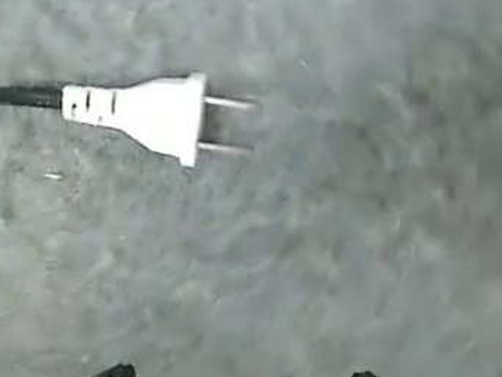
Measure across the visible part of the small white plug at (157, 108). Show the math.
Actual size ≈ 2.0 cm
Endpoints: (155, 81), (162, 153)
Apparent size = √((162 - 155)² + (153 - 81)²) = 72 px
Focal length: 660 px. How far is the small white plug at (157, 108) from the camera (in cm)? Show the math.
Depth = focal length · actual size / apparent size = 660 · 2.0 / 72 = 18.3 cm
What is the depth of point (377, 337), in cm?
21.6
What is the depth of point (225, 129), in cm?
19.0
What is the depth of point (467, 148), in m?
0.192
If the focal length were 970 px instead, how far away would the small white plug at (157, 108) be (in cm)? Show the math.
Depth = focal length · actual size / apparent size = 970 · 2.0 / 72 = 26.9 cm
